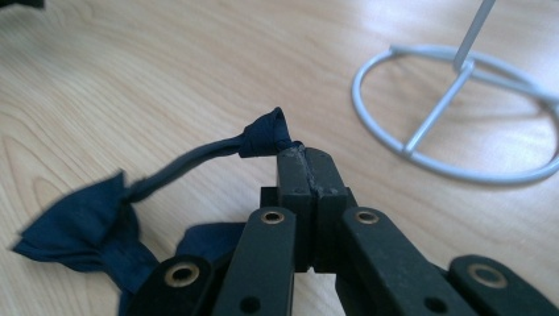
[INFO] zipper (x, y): not in view
